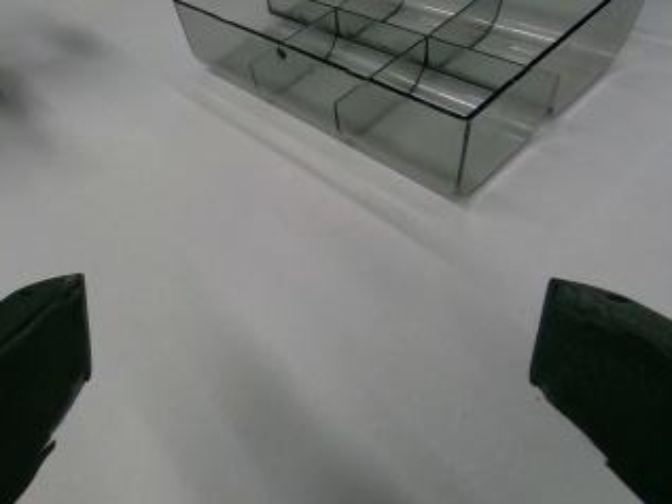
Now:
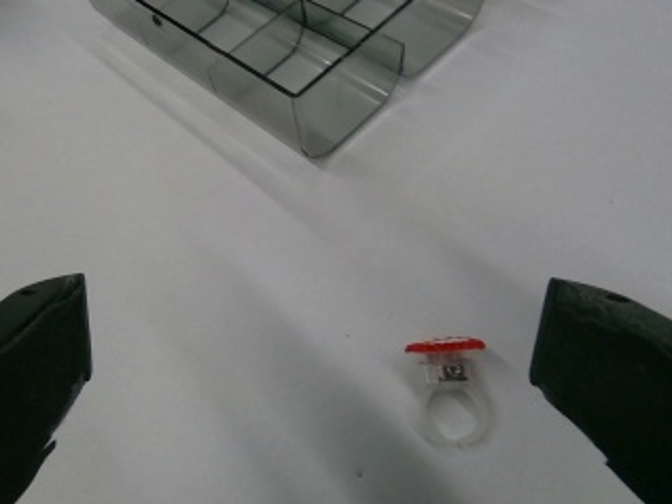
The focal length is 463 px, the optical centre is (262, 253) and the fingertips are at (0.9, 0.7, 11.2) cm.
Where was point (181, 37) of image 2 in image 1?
[307, 66]
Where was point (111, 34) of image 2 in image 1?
[207, 79]
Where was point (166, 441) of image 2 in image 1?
out of view
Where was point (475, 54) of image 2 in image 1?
[620, 93]
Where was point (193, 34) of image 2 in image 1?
[326, 62]
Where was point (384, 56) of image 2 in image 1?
[536, 89]
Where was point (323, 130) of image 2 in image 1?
[476, 162]
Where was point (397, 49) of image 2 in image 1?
[551, 82]
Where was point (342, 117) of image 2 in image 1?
[495, 150]
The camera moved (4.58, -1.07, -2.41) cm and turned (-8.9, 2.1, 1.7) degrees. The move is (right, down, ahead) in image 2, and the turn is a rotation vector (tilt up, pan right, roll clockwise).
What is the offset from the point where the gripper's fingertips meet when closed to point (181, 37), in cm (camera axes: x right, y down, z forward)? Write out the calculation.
Same point in image 1: (307, 66)
Lens distortion: small
Corrected for the turn = (307, 66) rotated by (8.9, -2.1, -1.7) degrees = (286, -24)
Shift in x = 286 − 181 = 105 px
Pixels from centre = 286 − 262 = 24 px
Depth = (focal length × move right − pixels from centre × move ahead) ÷ shift = (463 × 4.58 − 24 × (-2.41)) ÷ 105 = (2120.54 − (-57.84)) ÷ 105 = 2178.38 ÷ 105 = 20.7 cm
Right of the camera = (x − centre x) × depth ÷ focal length = (181 − 262) × 20.7 ÷ 463 = -3.6 cm
Down from the camera = (y − centre y) × depth ÷ focal length = (37 − 253) × 20.7 ÷ 463 = -9.7 cm
Offset = (right, down, depth) − fingertips = (-3.6, -9.7, 20.7) − (0.9, 0.7, 11.2) = (-4.5, -10.4, 9.5) cm
Is that point where the fingertips would close? no
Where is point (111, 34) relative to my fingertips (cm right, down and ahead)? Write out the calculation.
Same point in image 1: (207, 79)
Lens distortion: small
Corrected for the turn = (207, 79) rotated by (8.9, -2.1, -1.7) degrees = (178, -8)
Shift in x = 178 − 111 = 67 px
Pixels from centre = 178 − 262 = -84 px
Depth = (focal length × move right − pixels from centre × move ahead) ÷ shift = (463 × 4.58 − (-84) × (-2.41)) ÷ 67 = (2120.54 − 202.44) ÷ 67 = 1918.1 ÷ 67 = 28.6 cm
Right of the camera = (x − centre x) × depth ÷ focal length = (111 − 262) × 28.6 ÷ 463 = -9.3 cm
Down from the camera = (y − centre y) × depth ÷ focal length = (34 − 253) × 28.6 ÷ 463 = -13.5 cm
Offset = (right, down, depth) − fingertips = (-9.3, -13.5, 28.6) − (0.9, 0.7, 11.2) = (-10.2, -14.2, 17.4) cm
Is that point where the fingertips would close? no
